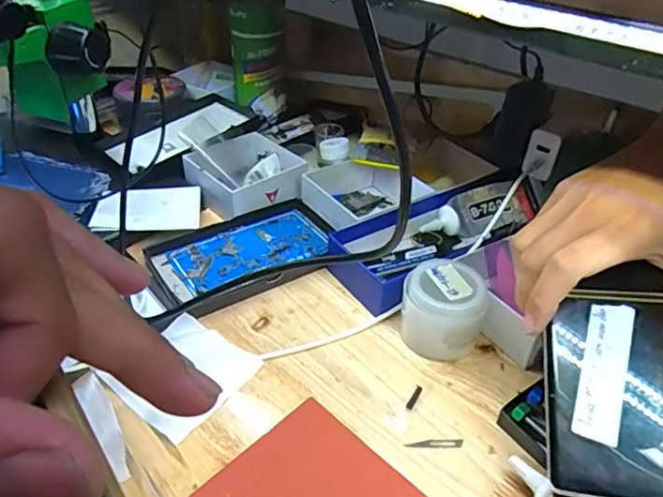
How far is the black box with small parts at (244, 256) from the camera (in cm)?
52.9
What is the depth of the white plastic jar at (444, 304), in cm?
43.6
